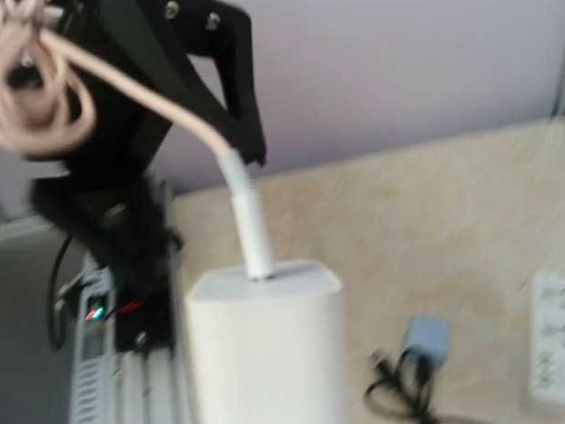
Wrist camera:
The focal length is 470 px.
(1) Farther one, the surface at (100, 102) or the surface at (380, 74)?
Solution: the surface at (380, 74)
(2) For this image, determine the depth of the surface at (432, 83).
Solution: ~73.0 centimeters
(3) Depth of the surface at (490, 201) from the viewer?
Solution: ~62.8 centimeters
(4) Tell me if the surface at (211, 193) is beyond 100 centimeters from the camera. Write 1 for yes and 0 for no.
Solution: 0
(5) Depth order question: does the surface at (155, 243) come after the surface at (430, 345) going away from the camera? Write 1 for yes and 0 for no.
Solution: 0
